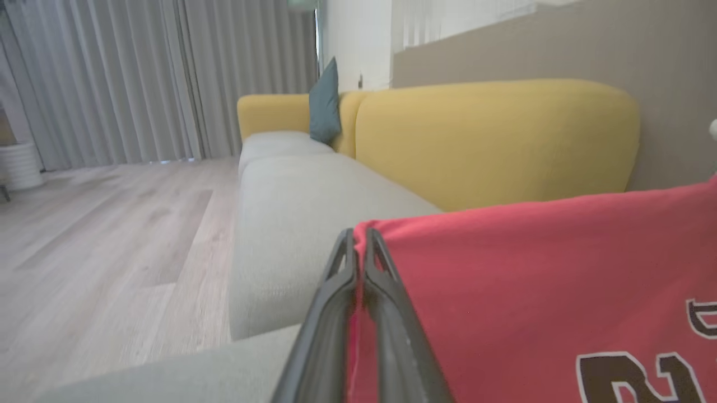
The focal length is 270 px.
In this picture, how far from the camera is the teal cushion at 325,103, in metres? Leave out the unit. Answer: 1.707
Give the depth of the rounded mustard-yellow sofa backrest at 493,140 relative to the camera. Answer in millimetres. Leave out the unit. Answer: 641
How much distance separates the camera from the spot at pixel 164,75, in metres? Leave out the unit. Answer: 2.825
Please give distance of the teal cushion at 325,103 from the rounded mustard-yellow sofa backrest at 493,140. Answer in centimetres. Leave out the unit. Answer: 129.7
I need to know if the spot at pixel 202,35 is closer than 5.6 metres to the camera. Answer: Yes.
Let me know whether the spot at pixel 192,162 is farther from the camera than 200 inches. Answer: No.
